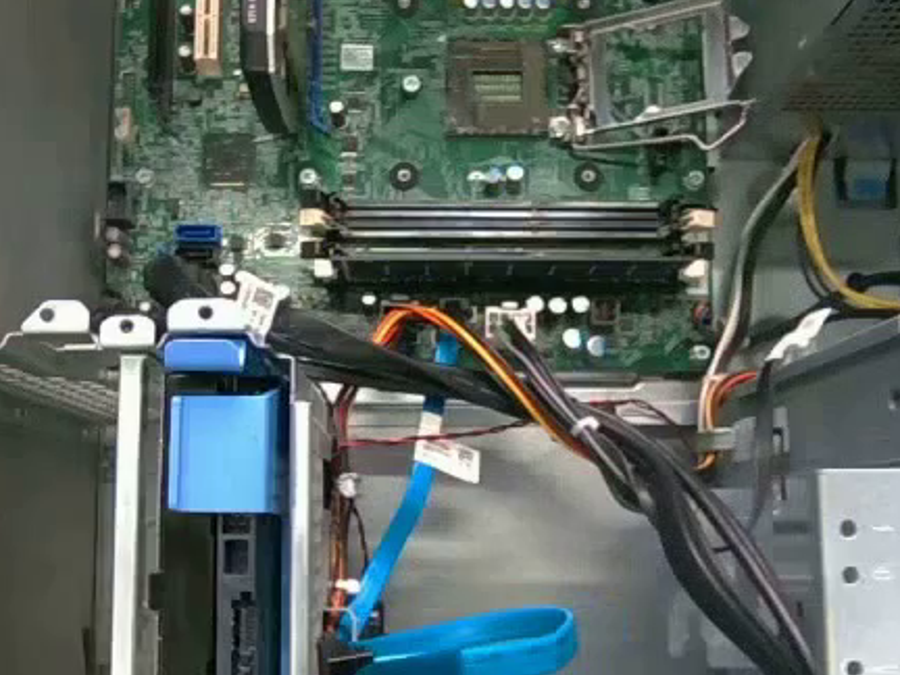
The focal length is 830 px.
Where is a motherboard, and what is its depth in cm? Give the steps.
Pixel: (346, 117)
Edge pixels: (113, 144), (706, 160)
Size in the image = √((706 - 113)² + (160 - 144)²) = 593 px
Physical size ≈ 24.2 cm
Depth = focal length · physical size / size in the image = 830 · 24.2 / 593 = 33.9 cm
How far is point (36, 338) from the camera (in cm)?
19.1
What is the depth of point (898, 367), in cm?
20.7
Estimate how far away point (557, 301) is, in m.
0.320
